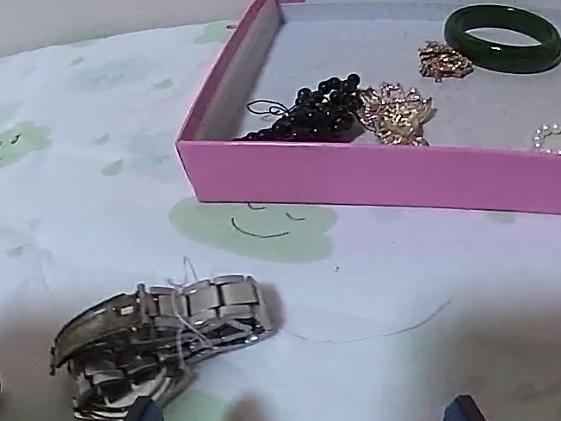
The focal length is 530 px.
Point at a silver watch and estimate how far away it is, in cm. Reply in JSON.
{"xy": [135, 345], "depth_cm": 15.4}
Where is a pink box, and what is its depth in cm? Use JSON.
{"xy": [302, 34], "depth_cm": 30.8}
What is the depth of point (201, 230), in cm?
20.3
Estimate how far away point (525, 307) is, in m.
0.163
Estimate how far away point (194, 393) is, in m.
0.157
